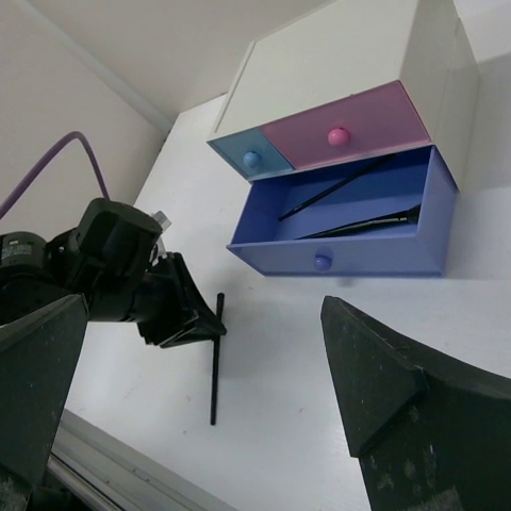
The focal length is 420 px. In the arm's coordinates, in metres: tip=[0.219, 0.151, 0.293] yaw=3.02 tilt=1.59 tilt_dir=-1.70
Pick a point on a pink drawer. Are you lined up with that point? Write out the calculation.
Pink drawer: at (373, 122)
Where the gripper would land if lowered straight down: (461, 466)
Error right in the image ≈ 0.054 m (measured in the arm's xy plane; from this camera angle, the point appears left of the landing spot)
Error up in the image ≈ 0.248 m
Image right, in the arm's axes = (cos(yaw), sin(yaw)) = (cos(3.02), sin(3.02)) = (-0.993, 0.121)
Image up, in the arm's axes = (-sin(yaw), cos(yaw)) = (-0.121, -0.993)
Move = error right · image right + error up · image up = 0.054 · (-0.993, 0.121) + 0.248 · (-0.121, -0.993) = (-0.084, -0.240) m
New position = tip + move = (0.219, 0.151) + (-0.084, -0.240) = (0.135, -0.089) m
Length of the move = √((-0.084)² + (-0.240)²) = 0.254 m
Lined up (within 0.02 m)? 0.254 ≥ 0.02, so no
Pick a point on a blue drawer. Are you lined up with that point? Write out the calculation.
Blue drawer: at (415, 178)
Where the gripper would land if lowered straight down: (461, 466)
Error right in the image ≈ 0.055 m (measured in the arm's xy plane; from this camera angle, the point appears left of the landing spot)
Error up in the image ≈ 0.281 m
Image right, in the arm's axes = (cos(yaw), sin(yaw)) = (cos(3.02), sin(3.02)) = (-0.993, 0.121)
Image up, in the arm's axes = (-sin(yaw), cos(yaw)) = (-0.121, -0.993)
Move = error right · image right + error up · image up = 0.055 · (-0.993, 0.121) + 0.281 · (-0.121, -0.993) = (-0.089, -0.272) m
New position = tip + move = (0.219, 0.151) + (-0.089, -0.272) = (0.130, -0.121) m
Length of the move = √((-0.089)² + (-0.272)²) = 0.286 m
Lined up (within 0.02 m)? 0.286 ≥ 0.02, so no
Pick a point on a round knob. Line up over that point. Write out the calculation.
Round knob: at (340, 137)
Where the gripper would land if lowered straight down: (461, 466)
Error right in the image ≈ 0.023 m (measured in the arm's xy plane; from this camera angle, the point appears left of the landing spot)
Error up in the image ≈ 0.258 m
Image right, in the arm's axes = (cos(yaw), sin(yaw)) = (cos(3.02), sin(3.02)) = (-0.993, 0.121)
Image up, in the arm's axes = (-sin(yaw), cos(yaw)) = (-0.121, -0.993)
Move = error right · image right + error up · image up = 0.023 · (-0.993, 0.121) + 0.258 · (-0.121, -0.993) = (-0.054, -0.253) m
New position = tip + move = (0.219, 0.151) + (-0.054, -0.253) = (0.165, -0.102) m
Length of the move = √((-0.054)² + (-0.253)²) = 0.259 m
Lined up already (within 0.02 m)? 0.259 ≥ 0.02, so no
